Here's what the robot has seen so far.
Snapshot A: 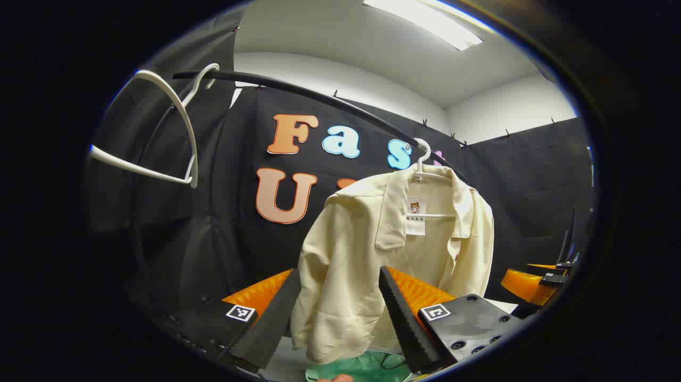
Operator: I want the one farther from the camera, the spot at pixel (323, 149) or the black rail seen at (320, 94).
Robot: My answer is the spot at pixel (323, 149).
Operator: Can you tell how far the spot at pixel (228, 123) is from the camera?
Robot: Looks like 794 millimetres.
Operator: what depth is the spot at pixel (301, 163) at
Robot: Its depth is about 910 millimetres.
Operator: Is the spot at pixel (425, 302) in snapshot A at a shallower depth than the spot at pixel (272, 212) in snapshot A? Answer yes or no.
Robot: yes
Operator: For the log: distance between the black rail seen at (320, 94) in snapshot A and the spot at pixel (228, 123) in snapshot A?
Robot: Looks like 942 millimetres.
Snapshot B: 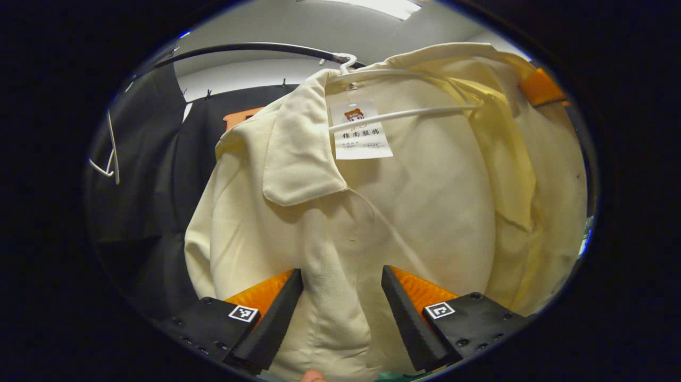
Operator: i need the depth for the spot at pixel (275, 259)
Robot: About 132 millimetres from the camera.
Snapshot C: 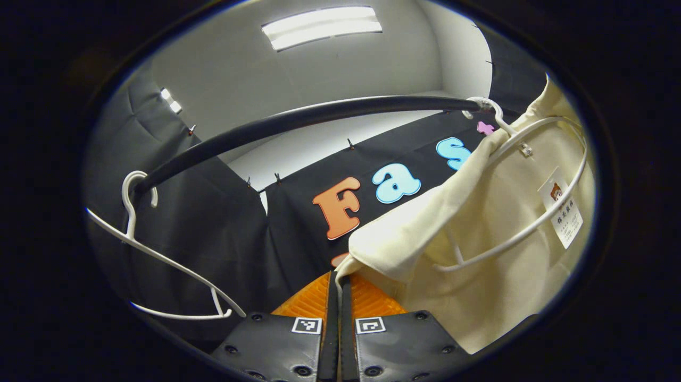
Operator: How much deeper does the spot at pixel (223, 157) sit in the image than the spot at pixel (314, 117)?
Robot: Close to 1602 millimetres.
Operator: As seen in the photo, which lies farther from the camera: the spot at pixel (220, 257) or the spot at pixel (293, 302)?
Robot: The spot at pixel (220, 257), I'd say.
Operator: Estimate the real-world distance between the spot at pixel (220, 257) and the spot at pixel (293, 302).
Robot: Somewhere around 620 millimetres.
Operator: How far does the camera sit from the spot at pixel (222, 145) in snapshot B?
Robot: It's roughly 160 millimetres from the lens.
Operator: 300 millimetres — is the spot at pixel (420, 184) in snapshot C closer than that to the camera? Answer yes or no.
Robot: no
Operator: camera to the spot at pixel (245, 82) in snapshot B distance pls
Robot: The camera is 1017 millimetres from the spot at pixel (245, 82) in snapshot B.
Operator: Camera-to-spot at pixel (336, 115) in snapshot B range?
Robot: It's about 170 millimetres away.
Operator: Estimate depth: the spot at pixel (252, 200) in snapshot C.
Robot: Depth: 904 millimetres.
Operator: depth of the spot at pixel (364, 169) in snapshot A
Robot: I'd say 975 millimetres.
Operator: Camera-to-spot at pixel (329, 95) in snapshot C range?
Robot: Approximately 1543 millimetres.
